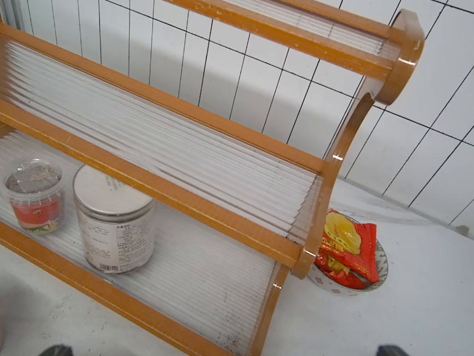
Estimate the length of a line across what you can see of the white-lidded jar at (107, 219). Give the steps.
Real span ≈ 7.4 cm
Edge pixels: (78, 219), (153, 219)
Span in pixels = 153 - 78 = 75 px
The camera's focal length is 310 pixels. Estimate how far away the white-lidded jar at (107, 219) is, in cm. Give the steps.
Distance from the camera = focal length × real span / span in pixels = 310 × 7.4 / 75 = 30.6 cm
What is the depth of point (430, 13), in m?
0.45
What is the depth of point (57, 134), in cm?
29.6
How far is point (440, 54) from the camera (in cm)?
46.7
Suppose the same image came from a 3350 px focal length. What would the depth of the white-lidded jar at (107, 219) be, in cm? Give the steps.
Distance from the camera = focal length × real span / span in pixels = 3350 × 7.4 / 75 = 330.5 cm
